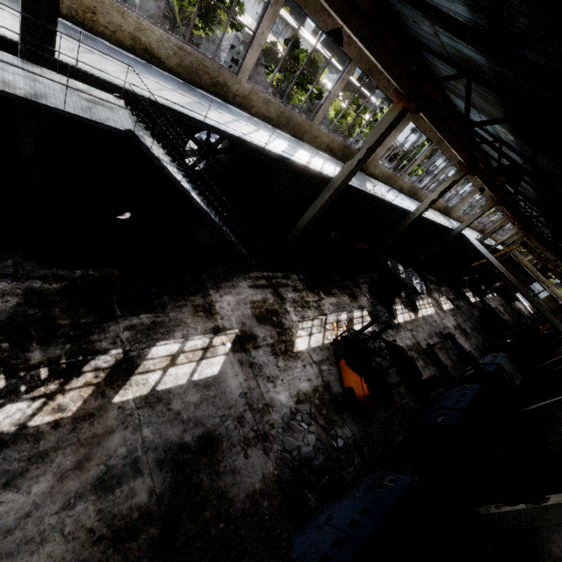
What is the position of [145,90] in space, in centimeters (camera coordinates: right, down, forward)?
(-324, -456, 671)

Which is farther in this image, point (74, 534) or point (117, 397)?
point (117, 397)

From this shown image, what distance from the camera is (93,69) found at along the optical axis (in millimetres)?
6164

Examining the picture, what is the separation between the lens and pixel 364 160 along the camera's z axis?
11469 millimetres

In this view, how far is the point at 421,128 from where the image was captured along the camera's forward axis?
16250 millimetres

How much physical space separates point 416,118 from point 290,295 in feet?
40.4

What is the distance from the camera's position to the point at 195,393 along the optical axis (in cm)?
712

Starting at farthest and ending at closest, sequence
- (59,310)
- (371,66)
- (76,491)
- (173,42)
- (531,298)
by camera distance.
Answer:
(531,298) > (371,66) > (173,42) > (59,310) > (76,491)

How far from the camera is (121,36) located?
761 centimetres

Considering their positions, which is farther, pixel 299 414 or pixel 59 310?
pixel 299 414

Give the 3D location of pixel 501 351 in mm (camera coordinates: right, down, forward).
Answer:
(16480, 5275, 20969)

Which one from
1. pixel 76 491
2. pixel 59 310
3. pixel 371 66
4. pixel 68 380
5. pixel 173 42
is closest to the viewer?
pixel 76 491

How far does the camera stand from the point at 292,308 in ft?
38.0

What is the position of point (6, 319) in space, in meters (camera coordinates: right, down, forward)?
(-5.73, 0.80, 5.87)

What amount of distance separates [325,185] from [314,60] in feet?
60.4

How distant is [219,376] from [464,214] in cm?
3430

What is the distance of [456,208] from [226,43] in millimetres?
27972

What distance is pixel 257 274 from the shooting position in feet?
38.4

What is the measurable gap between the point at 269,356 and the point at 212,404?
2583 mm

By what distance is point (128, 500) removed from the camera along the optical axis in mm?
5191

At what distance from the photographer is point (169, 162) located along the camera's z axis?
710 centimetres

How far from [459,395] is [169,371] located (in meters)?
11.9

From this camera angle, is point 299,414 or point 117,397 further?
point 299,414
